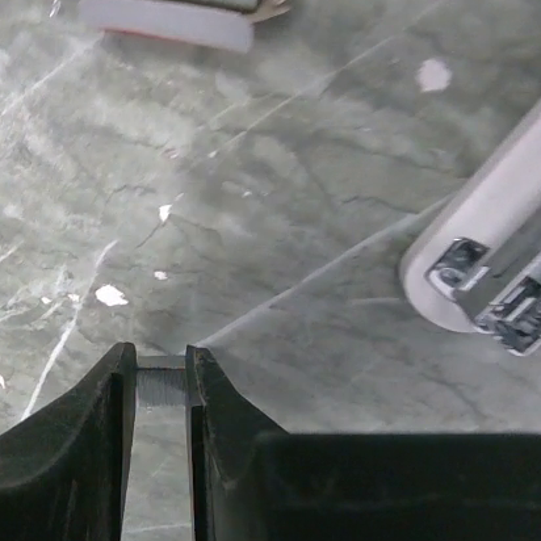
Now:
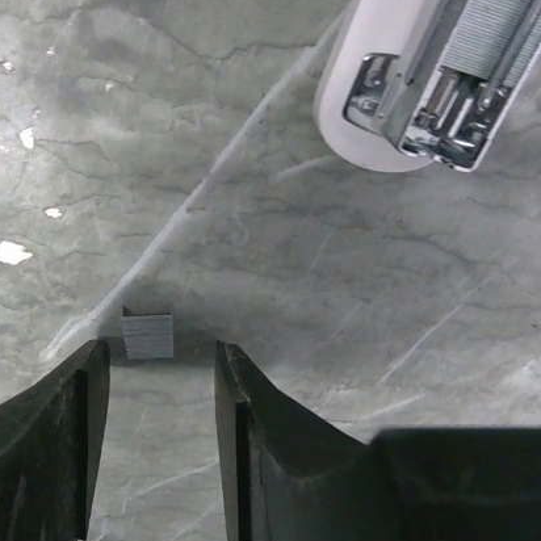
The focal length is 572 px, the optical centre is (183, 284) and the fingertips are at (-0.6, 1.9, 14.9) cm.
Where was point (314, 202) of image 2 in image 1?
[373, 331]
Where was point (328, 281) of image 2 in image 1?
[362, 397]
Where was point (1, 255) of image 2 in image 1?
[102, 295]
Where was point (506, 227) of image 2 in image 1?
[519, 396]
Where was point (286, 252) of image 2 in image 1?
[337, 364]
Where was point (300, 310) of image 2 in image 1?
[330, 413]
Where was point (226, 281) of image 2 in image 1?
[279, 372]
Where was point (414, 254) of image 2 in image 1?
[439, 395]
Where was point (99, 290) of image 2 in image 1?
[171, 348]
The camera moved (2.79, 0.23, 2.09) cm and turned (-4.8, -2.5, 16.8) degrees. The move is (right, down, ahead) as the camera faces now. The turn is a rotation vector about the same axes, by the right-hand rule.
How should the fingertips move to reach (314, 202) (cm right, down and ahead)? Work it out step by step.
Same point in image 1: (373, 331)
Lens distortion: small
Corrected for the turn = (373, 331) rotated by (4.8, 2.5, -16.8) degrees = (400, 223)
Shift in x = 400 - 314 = 86 px
Pixels from centre = 400 - 183 = 217 px
Depth = (focal length * move right - pixels from centre * move ahead) / shift = (572 * 2.79 - 217 * 2.09) / 86 = (1595.88 - 453.53) / 86 = 1142.35 / 86 = 13.3 cm
Right of the camera = (x - centre x) * depth / focal length = (314 - 183) * 13.3 / 572 = 3.0 cm
Down from the camera = (y - centre y) * depth / focal length = (202 - 284) * 13.3 / 572 = -1.9 cm
From the fingertips = (right, down, depth) - fingertips = (3.0, -1.9, 13.3) - (-0.6, 1.9, 14.9) = (3.6, -3.8, -1.6) cm
Would the fingertips close on that exact spot? no
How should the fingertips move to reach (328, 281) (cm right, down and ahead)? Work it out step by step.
Same point in image 1: (362, 397)
Lens distortion: small
Corrected for the turn = (362, 397) rotated by (4.8, 2.5, -16.8) degrees = (406, 290)
Shift in x = 406 - 328 = 78 px
Pixels from centre = 406 - 183 = 223 px
Depth = (focal length * move right - pixels from centre * move ahead) / shift = (572 * 2.79 - 223 * 2.09) / 78 = (1595.88 - 466.07) / 78 = 1129.81 / 78 = 14.5 cm
Right of the camera = (x - centre x) * depth / focal length = (328 - 183) * 14.5 / 572 = 3.7 cm
Down from the camera = (y - centre y) * depth / focal length = (281 - 284) * 14.5 / 572 = -0.1 cm
From the fingertips = (right, down, depth) - fingertips = (3.7, -0.1, 14.5) - (-0.6, 1.9, 14.9) = (4.3, -2.0, -0.4) cm
Would the fingertips close on that exact spot? maybe
